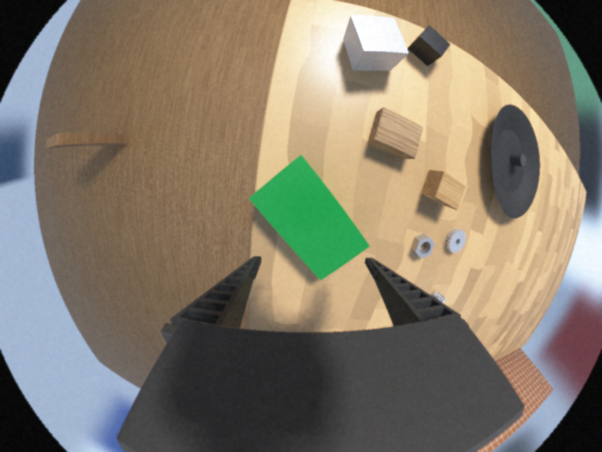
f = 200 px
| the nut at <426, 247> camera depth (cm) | 22.3 |
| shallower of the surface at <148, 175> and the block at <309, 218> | block at <309, 218> |
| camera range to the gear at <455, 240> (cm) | 21.5 |
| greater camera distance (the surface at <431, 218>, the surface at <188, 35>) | surface at <188, 35> |
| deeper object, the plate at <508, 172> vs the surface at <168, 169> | surface at <168, 169> |
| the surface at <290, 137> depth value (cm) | 19.5 |
